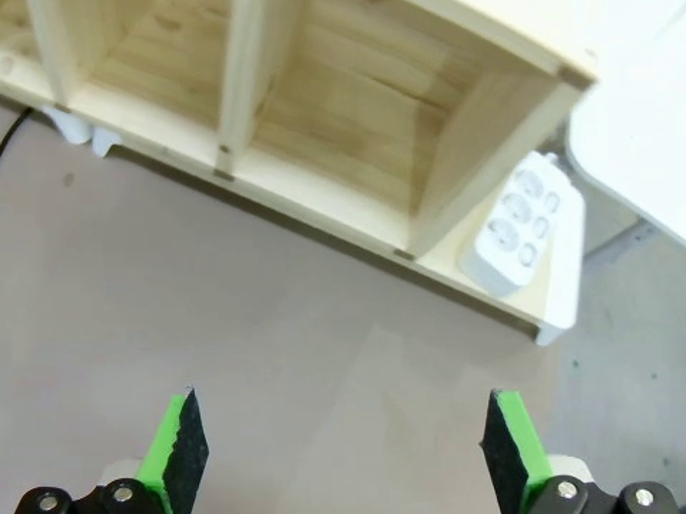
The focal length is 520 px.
Tell me if the spot at pixel (x=388, y=463) is beyond 800 mm from the camera. Return a boolean. -> false
Estimate the true distance between the spot at pixel (x=676, y=435) and the spot at pixel (x=27, y=312). Roughly is fine. -> 2143 mm
What's the depth of the spot at pixel (x=310, y=332) in this frame? Roughly is fine. -> 514 mm
The spot at pixel (x=516, y=96) is it farther from camera than the spot at pixel (x=580, y=185)? Return a boolean. -> false
What is the direct line distance between the spot at pixel (x=388, y=463) and the spot at pixel (x=580, y=185)? Roughly is fine. -> 1743 mm
